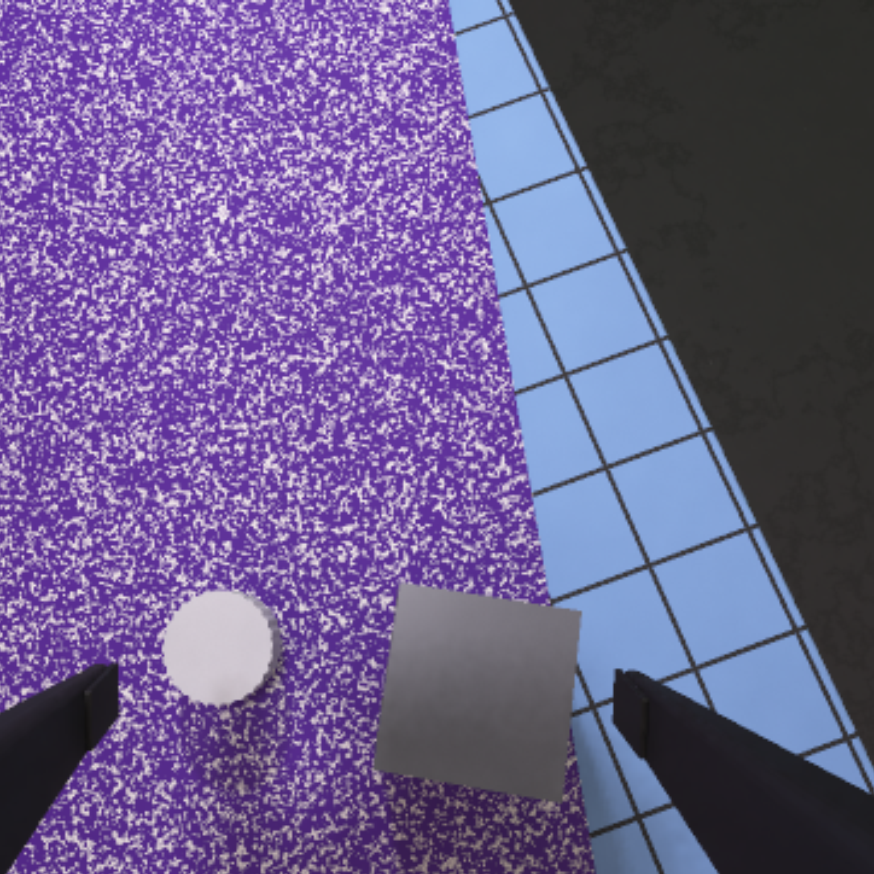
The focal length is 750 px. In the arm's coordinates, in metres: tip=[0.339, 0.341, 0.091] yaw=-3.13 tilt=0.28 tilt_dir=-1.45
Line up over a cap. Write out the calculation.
Cap: pixel (220, 645)
Where the gripper would land: (375, 655)
Error right in the image ≈ -0.053 m
Error up in the image ≈ 0.004 m
Image right, in the arm's axes = (cos(yaw), sin(yaw)) = (cos(-3.13), sin(-3.13)) = (-1.000, -0.012)
Image up, in the arm's axes = (-sin(yaw), cos(yaw)) = (0.012, -1.000)
Move = error right · image right + error up · image up = -0.053 · (-1.000, -0.012) + 0.004 · (0.012, -1.000) = (0.053, -0.003) m
Goal = tip + move = (0.339, 0.341) + (0.053, -0.003) = (0.392, 0.338) m
Length of the move = √(0.053² + (-0.003)²) = 0.053 m
Lined up already (within 0.02 m)? 0.053 ≥ 0.02, so no
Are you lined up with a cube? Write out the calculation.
Cube: pixel (479, 691)
Where the gripper would land: (375, 655)
Error right in the image ≈ 0.032 m
Error up in the image ≈ -0.007 m
Image right, in the arm's axes = (cos(yaw), sin(yaw)) = (cos(-3.13), sin(-3.13)) = (-1.000, -0.012)
Image up, in the arm's axes = (-sin(yaw), cos(yaw)) = (0.012, -1.000)
Move = error right · image right + error up · image up = 0.032 · (-1.000, -0.012) + (-0.007) · (0.012, -1.000) = (-0.032, 0.007) m
Goal = tip + move = (0.339, 0.341) + (-0.032, 0.007) = (0.307, 0.348) m
Length of the move = √((-0.032)² + 0.007²) = 0.033 m
Lined up (within 0.02 m)? 0.033 ≥ 0.02, so no
